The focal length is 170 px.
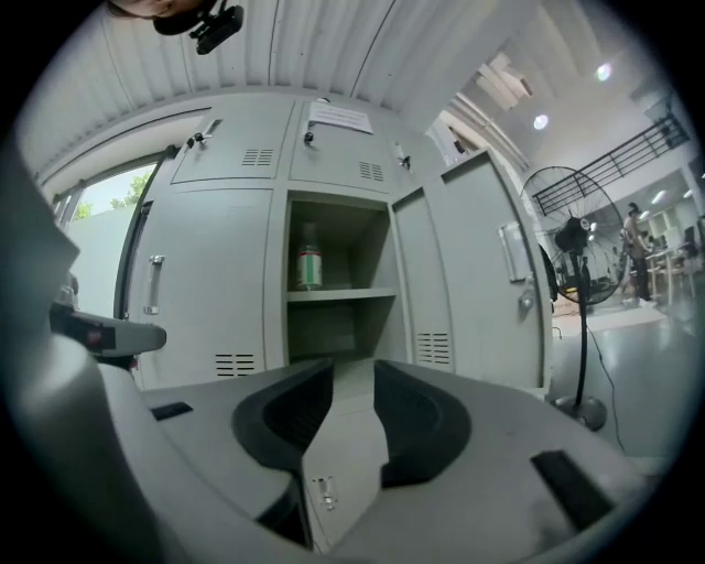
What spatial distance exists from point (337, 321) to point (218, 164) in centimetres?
66.2

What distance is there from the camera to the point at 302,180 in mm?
334

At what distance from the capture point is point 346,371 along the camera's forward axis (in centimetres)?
41.7

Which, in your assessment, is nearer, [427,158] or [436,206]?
[436,206]

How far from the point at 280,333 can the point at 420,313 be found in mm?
273

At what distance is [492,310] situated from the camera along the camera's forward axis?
0.217m

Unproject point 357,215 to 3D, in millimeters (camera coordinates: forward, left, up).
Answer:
(449, -12, 174)

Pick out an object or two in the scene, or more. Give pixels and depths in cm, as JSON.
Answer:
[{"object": "door", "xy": [469, 274], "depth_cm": 25.1}, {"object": "bottle", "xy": [308, 263], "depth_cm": 39.9}, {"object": "open locker", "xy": [335, 320], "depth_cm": 69.4}]

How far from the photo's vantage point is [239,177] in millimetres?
287

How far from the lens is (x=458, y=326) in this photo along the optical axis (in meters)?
0.255

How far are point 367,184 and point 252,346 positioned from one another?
1.413ft

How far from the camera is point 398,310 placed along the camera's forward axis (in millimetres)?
395

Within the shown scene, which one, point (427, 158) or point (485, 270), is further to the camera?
point (427, 158)

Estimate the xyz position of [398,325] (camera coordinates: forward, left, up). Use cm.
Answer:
(39.2, -11.1, -11.9)

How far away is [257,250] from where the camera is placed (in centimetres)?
27.2

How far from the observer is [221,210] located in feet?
0.862

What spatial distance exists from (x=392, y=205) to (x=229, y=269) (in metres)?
0.382

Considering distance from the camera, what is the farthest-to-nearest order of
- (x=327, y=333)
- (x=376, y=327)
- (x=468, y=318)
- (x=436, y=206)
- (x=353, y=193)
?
(x=327, y=333)
(x=376, y=327)
(x=353, y=193)
(x=436, y=206)
(x=468, y=318)
